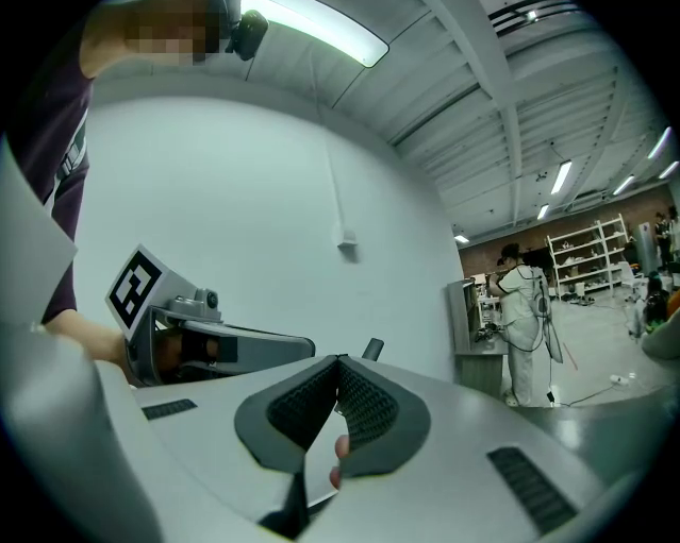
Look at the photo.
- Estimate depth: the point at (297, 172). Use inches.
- approximately 22.9 inches
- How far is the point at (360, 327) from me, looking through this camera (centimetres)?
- approximately 62.9 centimetres
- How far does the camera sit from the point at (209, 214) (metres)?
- approximately 0.381 metres
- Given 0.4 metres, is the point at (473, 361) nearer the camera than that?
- no
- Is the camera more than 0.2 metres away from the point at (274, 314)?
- yes
